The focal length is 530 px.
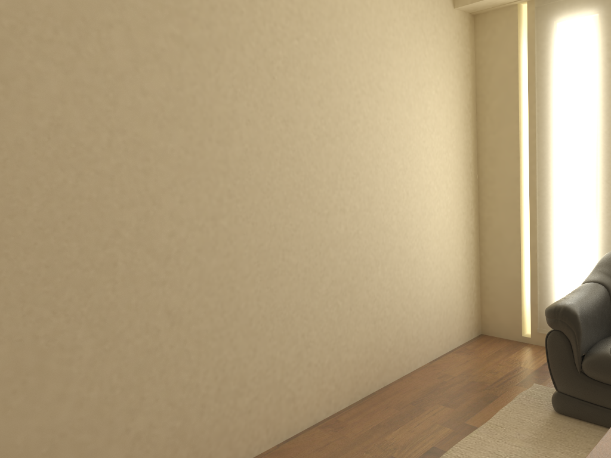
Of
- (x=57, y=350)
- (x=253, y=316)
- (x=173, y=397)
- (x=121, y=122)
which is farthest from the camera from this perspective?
(x=253, y=316)

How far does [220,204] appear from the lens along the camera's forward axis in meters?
2.58

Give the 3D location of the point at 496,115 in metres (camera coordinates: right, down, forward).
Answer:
(1.49, -0.88, 4.13)

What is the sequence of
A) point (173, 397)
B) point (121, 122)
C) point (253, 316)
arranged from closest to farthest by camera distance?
point (121, 122), point (173, 397), point (253, 316)

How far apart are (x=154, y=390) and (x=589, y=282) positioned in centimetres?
267

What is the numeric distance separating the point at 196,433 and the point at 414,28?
2.88 m

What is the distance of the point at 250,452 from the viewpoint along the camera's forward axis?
9.11 ft

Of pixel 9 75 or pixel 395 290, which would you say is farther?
pixel 395 290

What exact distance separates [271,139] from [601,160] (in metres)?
2.36

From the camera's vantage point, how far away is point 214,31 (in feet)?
8.23

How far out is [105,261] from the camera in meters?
2.19

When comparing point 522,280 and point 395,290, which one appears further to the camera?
point 522,280

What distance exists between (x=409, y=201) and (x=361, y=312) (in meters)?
0.87

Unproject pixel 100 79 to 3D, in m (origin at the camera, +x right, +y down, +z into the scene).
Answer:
(-0.83, -0.61, 2.14)

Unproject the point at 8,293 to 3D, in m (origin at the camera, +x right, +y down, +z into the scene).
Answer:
(-1.09, 0.24, 1.94)

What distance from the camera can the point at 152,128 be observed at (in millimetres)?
2311

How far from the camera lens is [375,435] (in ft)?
9.66

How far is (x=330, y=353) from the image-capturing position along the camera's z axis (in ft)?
10.4

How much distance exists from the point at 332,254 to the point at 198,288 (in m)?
0.94

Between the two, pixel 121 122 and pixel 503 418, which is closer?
pixel 121 122

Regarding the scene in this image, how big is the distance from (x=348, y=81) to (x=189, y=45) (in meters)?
1.10

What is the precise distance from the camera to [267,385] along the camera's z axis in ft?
9.32

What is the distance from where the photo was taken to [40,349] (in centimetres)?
203
